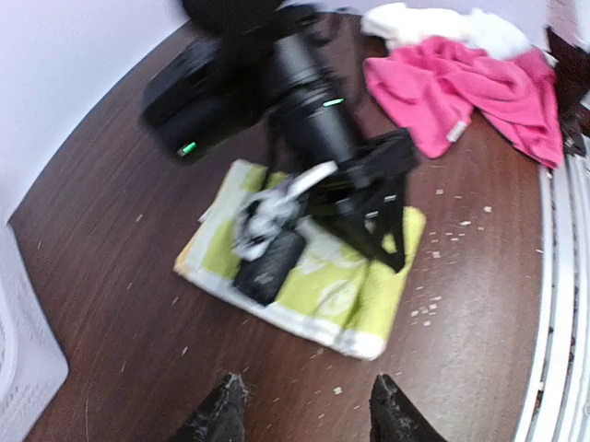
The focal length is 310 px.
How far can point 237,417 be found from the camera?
0.083 meters

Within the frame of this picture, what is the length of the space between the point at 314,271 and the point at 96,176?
1.073 feet

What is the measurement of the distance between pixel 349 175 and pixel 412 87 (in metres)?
0.257

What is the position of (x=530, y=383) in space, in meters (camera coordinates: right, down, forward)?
(0.191, 0.128, 0.190)

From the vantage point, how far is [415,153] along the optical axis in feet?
0.623

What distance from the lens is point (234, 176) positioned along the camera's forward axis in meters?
0.284

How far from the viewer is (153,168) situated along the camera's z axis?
1.126ft

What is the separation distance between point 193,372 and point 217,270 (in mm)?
90

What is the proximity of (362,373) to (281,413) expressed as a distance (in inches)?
2.75

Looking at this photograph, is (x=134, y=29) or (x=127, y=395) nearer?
(x=127, y=395)

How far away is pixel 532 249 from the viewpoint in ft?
0.804

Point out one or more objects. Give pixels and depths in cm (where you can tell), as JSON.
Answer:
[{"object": "cream towel", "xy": [442, 23], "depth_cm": 36.5}, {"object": "hot-pink towel", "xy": [470, 87], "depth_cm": 32.1}, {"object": "white plastic basket", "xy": [18, 360]}]

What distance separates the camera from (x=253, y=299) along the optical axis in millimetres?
173

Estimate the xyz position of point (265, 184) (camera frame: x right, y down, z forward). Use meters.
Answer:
(-0.033, -0.041, 0.275)

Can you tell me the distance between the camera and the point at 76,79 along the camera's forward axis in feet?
1.369

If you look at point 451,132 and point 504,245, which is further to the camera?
point 451,132

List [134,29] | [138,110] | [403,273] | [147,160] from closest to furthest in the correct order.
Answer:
[403,273]
[147,160]
[138,110]
[134,29]

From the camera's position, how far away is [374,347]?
206 millimetres
